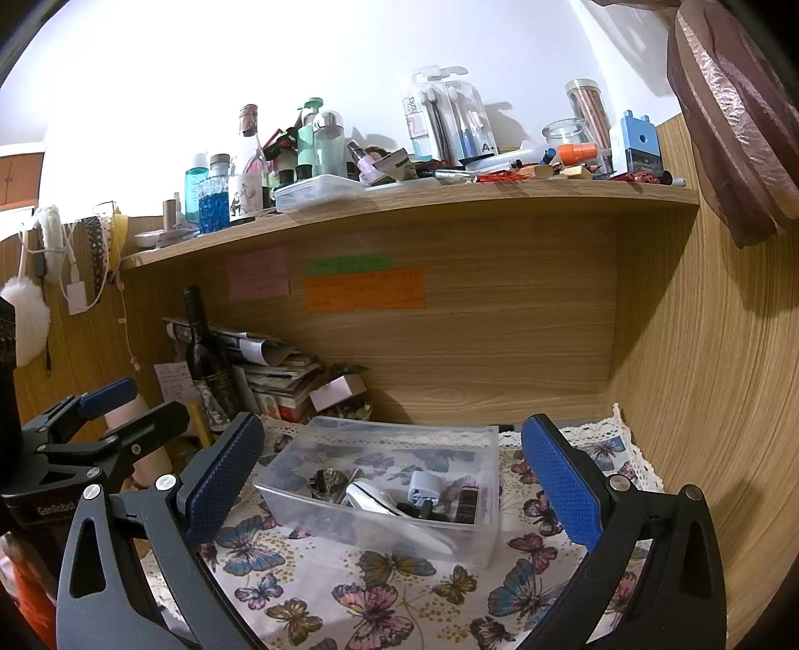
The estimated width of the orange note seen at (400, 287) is 5.7 centimeters.
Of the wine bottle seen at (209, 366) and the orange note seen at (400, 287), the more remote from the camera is the orange note.
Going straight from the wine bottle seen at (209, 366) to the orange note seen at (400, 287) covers 31.4 centimeters.
